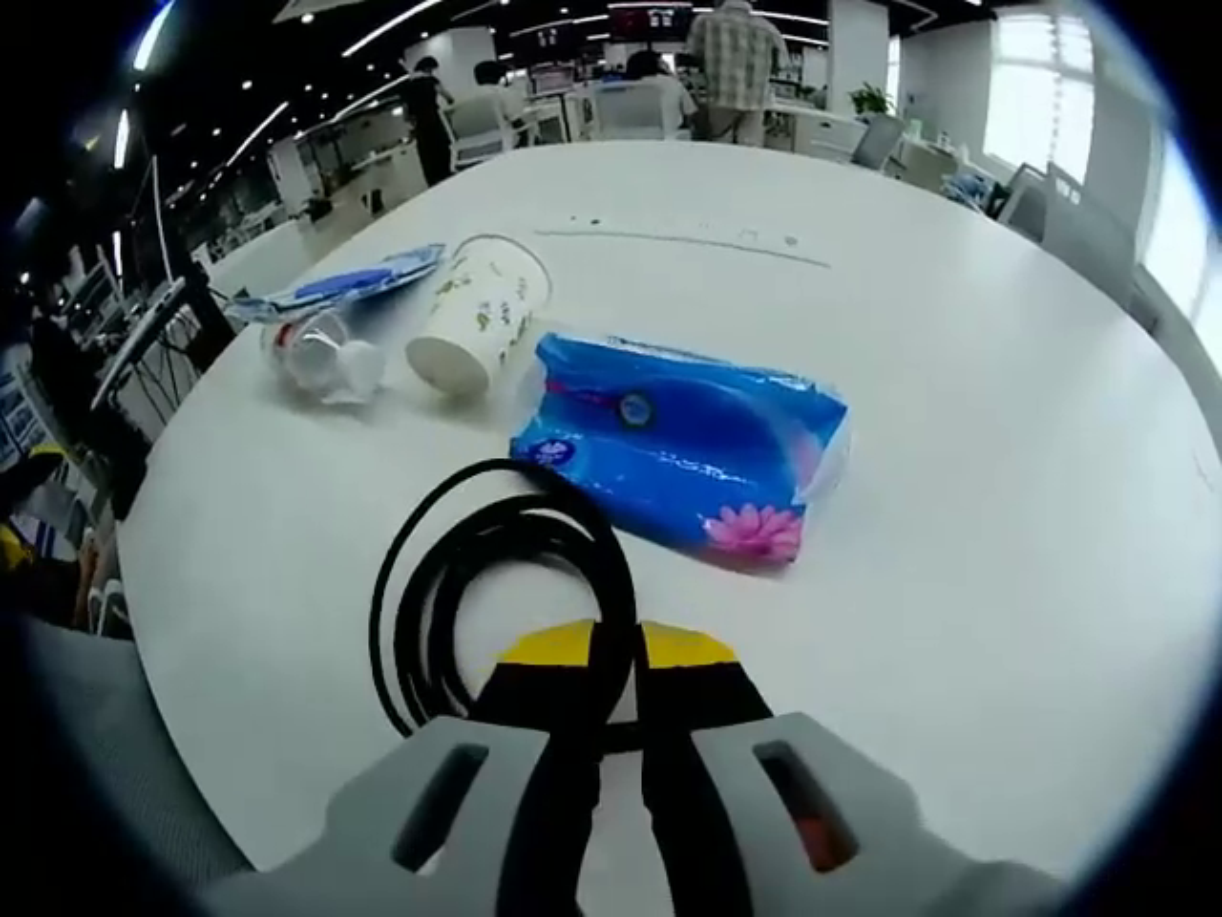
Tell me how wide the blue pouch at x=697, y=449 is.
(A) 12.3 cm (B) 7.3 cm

(B)

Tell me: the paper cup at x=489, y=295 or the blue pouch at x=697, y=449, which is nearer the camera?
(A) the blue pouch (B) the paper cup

(A)

